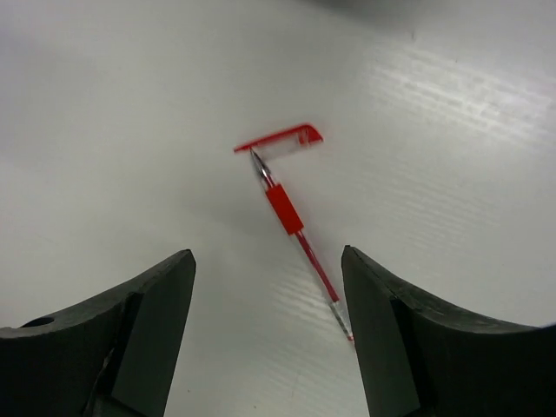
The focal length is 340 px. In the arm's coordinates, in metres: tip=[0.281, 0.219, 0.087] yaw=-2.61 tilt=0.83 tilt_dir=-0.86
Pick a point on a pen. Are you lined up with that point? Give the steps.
Pen: at (276, 195)
Going straight down, the gripper lands at: (290, 236)
Error right in the image ~ -0.008 m
Error up in the image ~ 0.024 m
Image right, in the arm's axes = (cos(yaw), sin(yaw)) = (cos(-2.61), sin(-2.61)) = (-0.862, -0.507)
Image up, in the arm's axes = (-sin(yaw), cos(yaw)) = (0.507, -0.862)
Move = error right * image right + error up * image up = -0.008 * (-0.862, -0.507) + 0.024 * (0.507, -0.862) = (0.019, -0.017) m
Goal = tip + move = (0.281, 0.219) + (0.019, -0.017) = (0.300, 0.202) m
Distance to move = sqrt(0.019**2 + (-0.017)**2) = 0.025 m
Lined up (within 0.02 m)? 0.025 >= 0.02, so no
